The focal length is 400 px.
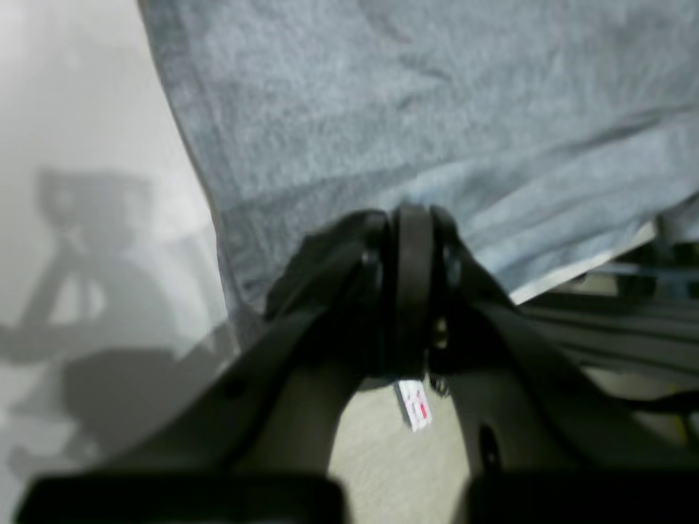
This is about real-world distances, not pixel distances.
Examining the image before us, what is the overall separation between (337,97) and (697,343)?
0.372 meters

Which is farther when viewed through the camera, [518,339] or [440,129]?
[440,129]

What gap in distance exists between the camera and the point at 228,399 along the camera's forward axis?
65 mm

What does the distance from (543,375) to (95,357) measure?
250mm

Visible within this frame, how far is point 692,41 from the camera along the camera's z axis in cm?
39.4

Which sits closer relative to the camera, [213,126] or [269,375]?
[269,375]

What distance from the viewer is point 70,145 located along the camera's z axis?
0.773 ft

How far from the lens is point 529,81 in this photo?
1.072ft

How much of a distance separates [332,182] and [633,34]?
365mm

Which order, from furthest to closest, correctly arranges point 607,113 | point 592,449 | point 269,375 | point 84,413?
point 607,113 → point 84,413 → point 269,375 → point 592,449

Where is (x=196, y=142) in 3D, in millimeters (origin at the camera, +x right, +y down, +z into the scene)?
(-91, -72, 252)

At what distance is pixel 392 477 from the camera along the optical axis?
123.9 centimetres

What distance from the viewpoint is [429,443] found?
4.160 ft

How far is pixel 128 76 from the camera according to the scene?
243mm

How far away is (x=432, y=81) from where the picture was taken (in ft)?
0.967

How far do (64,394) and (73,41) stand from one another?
193 millimetres

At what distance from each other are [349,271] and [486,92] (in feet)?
0.913

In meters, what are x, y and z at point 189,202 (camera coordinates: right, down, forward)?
(-0.094, -0.036, 0.252)

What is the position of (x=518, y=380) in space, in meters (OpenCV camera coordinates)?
(0.028, 0.020, 0.063)

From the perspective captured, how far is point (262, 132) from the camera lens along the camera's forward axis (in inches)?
10.18

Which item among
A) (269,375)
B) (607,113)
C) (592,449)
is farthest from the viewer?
(607,113)

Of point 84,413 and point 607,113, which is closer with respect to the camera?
point 84,413

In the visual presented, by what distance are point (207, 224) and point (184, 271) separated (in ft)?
0.102
